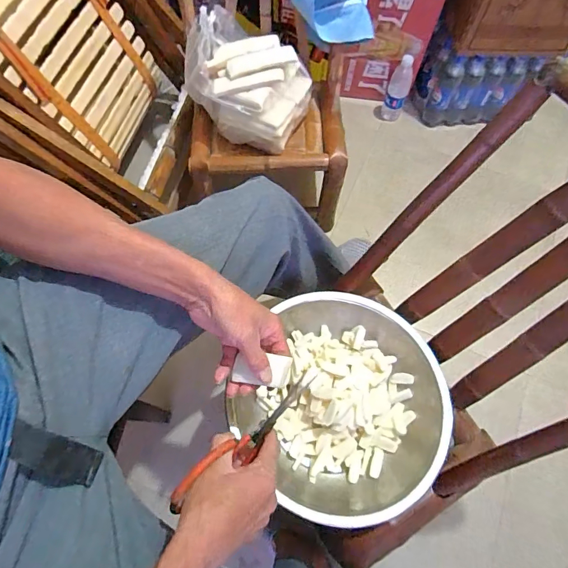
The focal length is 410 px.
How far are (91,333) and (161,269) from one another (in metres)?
0.114

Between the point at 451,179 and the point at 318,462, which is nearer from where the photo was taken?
the point at 451,179

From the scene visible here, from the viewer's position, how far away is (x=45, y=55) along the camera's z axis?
882mm

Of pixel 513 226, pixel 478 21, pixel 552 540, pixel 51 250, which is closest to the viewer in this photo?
pixel 51 250

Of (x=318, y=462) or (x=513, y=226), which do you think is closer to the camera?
(x=513, y=226)

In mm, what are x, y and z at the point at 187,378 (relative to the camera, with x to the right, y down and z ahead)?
(-242, 236, 1015)

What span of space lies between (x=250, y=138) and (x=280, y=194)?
388 mm

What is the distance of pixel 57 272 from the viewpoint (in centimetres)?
44.9

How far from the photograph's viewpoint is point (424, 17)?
1073 mm

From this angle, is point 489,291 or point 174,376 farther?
point 174,376

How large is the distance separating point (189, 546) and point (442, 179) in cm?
52.8

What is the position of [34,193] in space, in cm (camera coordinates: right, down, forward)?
(-24.4, -8.8, 39.6)

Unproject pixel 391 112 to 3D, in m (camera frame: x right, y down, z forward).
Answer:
(0.347, -0.553, 1.306)

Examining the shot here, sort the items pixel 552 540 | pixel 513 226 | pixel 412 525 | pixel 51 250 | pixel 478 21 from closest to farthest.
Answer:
pixel 51 250 < pixel 513 226 < pixel 412 525 < pixel 552 540 < pixel 478 21

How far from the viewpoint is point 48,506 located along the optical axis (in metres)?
0.388

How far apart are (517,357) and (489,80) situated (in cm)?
93.3

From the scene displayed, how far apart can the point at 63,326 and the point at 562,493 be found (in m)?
1.067

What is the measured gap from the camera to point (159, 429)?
950mm

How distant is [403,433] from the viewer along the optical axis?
64.8 cm

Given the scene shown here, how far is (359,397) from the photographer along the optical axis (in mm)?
651

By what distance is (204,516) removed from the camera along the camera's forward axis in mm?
372

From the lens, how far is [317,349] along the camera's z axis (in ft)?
2.336

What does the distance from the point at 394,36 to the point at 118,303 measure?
1076 mm
